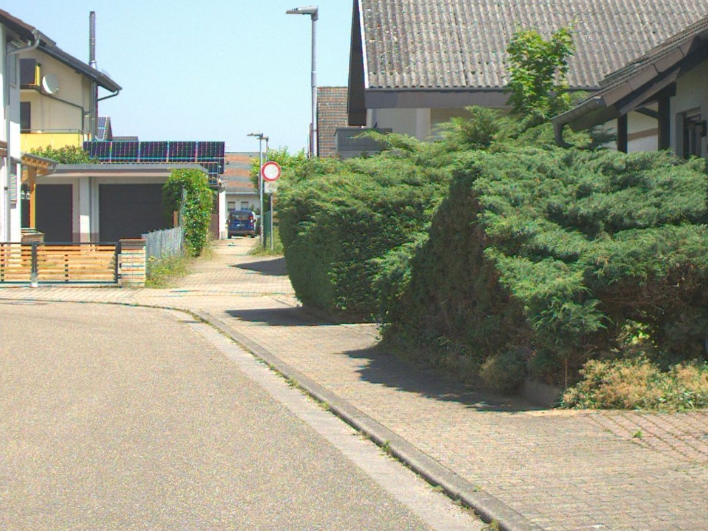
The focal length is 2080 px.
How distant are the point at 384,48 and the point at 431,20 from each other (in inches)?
74.8

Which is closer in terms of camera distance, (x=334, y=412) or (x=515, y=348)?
(x=334, y=412)

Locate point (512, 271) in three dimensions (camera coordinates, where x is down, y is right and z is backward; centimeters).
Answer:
(5, 125, -1641)

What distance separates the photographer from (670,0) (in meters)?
47.7

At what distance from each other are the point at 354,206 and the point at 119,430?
39.7ft

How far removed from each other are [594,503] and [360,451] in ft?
9.77

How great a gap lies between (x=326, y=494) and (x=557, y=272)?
5280 mm

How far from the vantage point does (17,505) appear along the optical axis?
35.1 ft

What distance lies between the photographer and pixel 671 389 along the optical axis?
597 inches

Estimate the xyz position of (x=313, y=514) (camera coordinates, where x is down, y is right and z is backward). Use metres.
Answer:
(1.25, -0.20, -10.51)

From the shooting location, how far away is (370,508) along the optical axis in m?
10.8

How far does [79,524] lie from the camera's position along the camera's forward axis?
10092mm

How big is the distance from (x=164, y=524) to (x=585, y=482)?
2.61m

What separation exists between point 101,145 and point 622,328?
60386mm

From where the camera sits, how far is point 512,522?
33.5 ft

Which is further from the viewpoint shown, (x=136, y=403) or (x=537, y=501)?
(x=136, y=403)

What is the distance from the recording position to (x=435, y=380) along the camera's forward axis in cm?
1830

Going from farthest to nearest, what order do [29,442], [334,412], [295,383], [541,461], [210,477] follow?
1. [295,383]
2. [334,412]
3. [29,442]
4. [541,461]
5. [210,477]

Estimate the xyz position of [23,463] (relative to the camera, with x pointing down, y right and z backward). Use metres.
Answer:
(1.18, -1.98, -12.48)

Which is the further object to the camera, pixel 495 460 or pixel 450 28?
pixel 450 28

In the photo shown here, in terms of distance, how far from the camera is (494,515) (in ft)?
34.6

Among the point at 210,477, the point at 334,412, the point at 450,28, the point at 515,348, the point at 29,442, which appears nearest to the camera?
the point at 210,477

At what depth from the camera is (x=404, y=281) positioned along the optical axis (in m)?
21.4
